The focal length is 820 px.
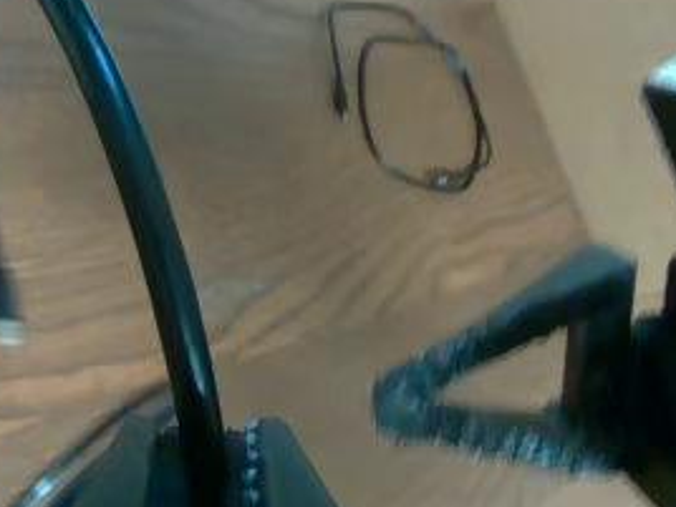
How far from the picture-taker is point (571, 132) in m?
0.905

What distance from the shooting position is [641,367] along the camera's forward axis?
0.252 meters

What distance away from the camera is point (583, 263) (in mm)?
247

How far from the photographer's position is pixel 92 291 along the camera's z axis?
47.1 centimetres

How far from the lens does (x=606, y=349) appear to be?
0.812ft

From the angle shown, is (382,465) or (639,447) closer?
(639,447)

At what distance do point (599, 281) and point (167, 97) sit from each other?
1.261 feet

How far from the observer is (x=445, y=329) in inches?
27.25

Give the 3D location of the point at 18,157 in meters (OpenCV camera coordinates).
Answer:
(-0.188, -0.056, 0.460)

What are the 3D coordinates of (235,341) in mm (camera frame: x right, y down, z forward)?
(-68, 57, 536)

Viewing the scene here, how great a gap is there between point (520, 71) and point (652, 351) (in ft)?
2.349

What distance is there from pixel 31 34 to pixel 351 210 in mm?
282

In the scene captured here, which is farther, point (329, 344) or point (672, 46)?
point (672, 46)

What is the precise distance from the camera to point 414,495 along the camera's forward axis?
612 millimetres

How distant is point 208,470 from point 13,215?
402mm

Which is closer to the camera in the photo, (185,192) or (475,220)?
(185,192)

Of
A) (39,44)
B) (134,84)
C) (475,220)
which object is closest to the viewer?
(39,44)

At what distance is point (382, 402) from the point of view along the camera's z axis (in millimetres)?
234

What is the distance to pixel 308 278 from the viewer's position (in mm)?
599

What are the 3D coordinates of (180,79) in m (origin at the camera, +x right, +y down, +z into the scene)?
(-0.112, -0.123, 0.566)

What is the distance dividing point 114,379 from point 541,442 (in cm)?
28.5

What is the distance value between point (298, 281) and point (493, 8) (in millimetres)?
482

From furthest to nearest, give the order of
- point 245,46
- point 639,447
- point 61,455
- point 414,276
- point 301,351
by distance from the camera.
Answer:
point 414,276 → point 245,46 → point 301,351 → point 61,455 → point 639,447
